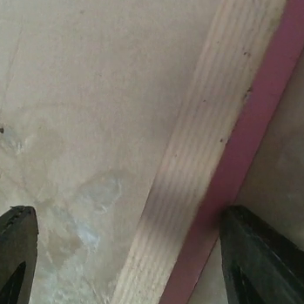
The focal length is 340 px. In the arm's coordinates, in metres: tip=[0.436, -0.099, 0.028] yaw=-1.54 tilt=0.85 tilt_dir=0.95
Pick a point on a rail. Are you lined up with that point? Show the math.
Rail: at (240, 100)
Going straight down, the gripper lands at: (150, 218)
Gap right in the image ≈ 0.029 m
Gap up in the image ≈ 0.034 m
Image right, in the arm's axes = (cos(yaw), sin(yaw)) = (cos(-1.54), sin(-1.54)) = (0.031, -1.000)
Image up, in the arm's axes = (-sin(yaw), cos(yaw)) = (1.000, 0.031)
Move = gap right × image right + gap up × image up = 0.029 × (0.031, -1.000) + 0.034 × (1.000, 0.031) = (0.035, -0.028) m
New position = tip + move = (0.436, -0.099) + (0.035, -0.028) = (0.471, -0.127) m
Length of the move = √(0.035² + (-0.028)²) = 0.045 m
Lined up (within 0.02 m)? 0.045 ≥ 0.02, so no
